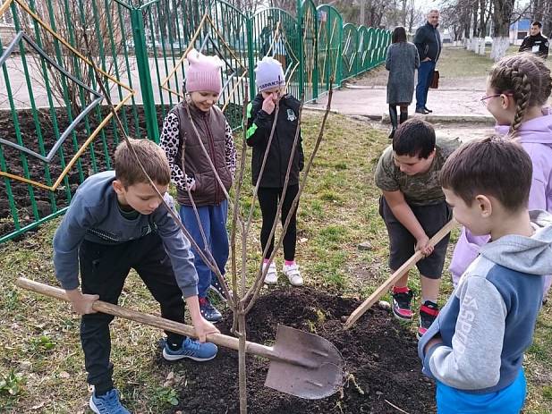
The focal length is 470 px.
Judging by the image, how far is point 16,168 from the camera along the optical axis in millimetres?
4890

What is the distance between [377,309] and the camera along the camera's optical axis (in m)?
2.95

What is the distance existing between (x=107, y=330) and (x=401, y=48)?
6710mm

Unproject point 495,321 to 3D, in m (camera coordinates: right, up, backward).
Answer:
(0.54, -0.28, -1.14)

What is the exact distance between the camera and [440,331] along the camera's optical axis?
1.38 metres

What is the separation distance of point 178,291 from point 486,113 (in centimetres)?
930

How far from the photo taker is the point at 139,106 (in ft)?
25.7

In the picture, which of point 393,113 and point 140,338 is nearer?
point 140,338

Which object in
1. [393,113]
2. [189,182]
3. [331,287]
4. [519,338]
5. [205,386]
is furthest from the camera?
[393,113]

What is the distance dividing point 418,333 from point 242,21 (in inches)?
224

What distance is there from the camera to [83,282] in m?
2.14

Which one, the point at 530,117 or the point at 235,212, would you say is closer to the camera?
the point at 235,212

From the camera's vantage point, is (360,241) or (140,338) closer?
(140,338)

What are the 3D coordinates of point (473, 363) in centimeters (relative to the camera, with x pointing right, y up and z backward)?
(50, -40, -118)

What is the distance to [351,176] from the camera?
5.77 meters

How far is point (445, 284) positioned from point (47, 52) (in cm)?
526

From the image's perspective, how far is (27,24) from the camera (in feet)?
17.9

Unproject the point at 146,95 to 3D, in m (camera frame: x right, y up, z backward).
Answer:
(-1.35, 1.17, -4.96)

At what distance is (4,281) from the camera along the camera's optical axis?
3193 millimetres

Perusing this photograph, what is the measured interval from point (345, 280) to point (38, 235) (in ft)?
8.10

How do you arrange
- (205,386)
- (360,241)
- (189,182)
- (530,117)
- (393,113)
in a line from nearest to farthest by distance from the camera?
1. (530,117)
2. (205,386)
3. (189,182)
4. (360,241)
5. (393,113)

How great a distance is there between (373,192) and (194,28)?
122 inches

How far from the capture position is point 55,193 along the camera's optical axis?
14.9 feet
